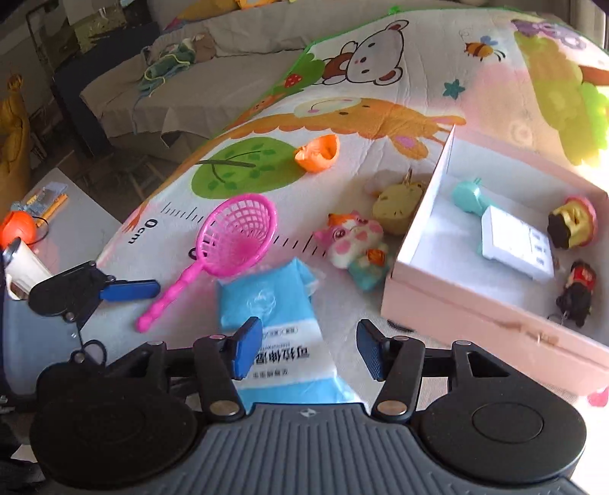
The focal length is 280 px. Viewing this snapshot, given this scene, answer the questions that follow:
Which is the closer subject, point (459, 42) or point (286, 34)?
point (459, 42)

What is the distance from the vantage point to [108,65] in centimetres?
137.9

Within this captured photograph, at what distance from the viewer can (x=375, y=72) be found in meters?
0.53

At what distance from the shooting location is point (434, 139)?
342mm

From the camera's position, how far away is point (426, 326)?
6.92 inches

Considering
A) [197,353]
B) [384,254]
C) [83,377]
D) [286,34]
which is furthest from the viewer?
[286,34]

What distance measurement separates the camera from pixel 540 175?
0.21 meters

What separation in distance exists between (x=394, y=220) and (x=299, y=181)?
0.14m

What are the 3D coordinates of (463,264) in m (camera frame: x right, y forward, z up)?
(0.134, 0.217, -0.006)

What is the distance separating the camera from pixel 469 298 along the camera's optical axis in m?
0.13

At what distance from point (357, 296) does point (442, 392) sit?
0.327ft

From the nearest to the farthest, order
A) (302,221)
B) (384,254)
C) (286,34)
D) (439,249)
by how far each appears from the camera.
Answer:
1. (384,254)
2. (439,249)
3. (302,221)
4. (286,34)

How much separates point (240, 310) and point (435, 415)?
125 mm

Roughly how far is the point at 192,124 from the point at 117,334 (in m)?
0.97

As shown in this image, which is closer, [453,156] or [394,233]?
[394,233]

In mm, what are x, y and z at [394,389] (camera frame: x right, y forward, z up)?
(22, 64, -33)

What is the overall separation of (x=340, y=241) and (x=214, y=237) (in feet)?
0.41

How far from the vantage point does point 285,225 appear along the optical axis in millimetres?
279

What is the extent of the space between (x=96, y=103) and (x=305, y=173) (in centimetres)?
211.7

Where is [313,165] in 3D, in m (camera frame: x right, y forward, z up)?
(0.007, 0.315, 0.105)

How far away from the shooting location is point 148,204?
35.5 cm

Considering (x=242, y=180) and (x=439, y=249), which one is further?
(x=242, y=180)

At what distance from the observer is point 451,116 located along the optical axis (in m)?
0.39
